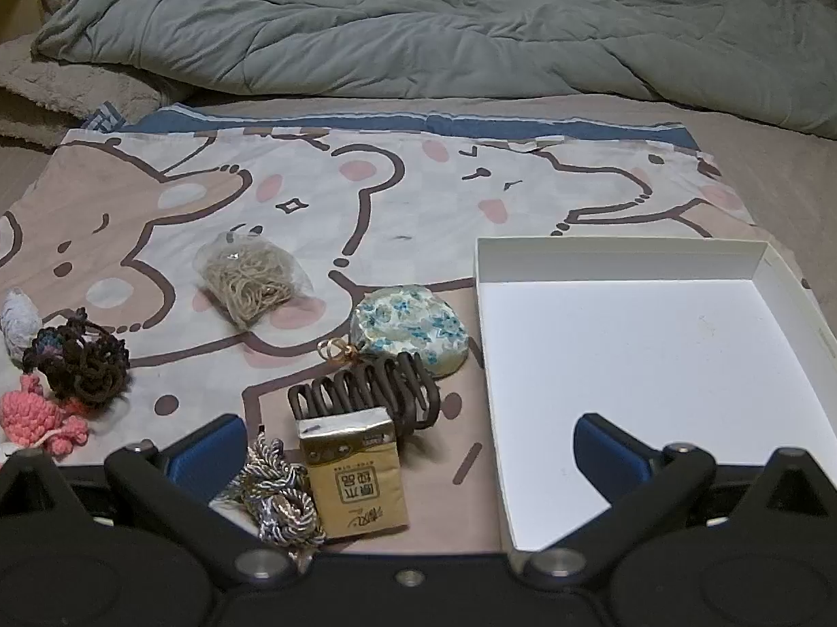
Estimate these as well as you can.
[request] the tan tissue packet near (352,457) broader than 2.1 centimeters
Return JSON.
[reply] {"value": true}
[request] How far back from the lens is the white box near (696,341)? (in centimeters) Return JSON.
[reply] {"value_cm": 39.7}
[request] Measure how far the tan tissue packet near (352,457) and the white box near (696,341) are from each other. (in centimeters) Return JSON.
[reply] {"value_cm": 31.4}
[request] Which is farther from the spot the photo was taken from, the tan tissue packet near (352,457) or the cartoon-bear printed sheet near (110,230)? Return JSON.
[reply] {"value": "cartoon-bear printed sheet"}
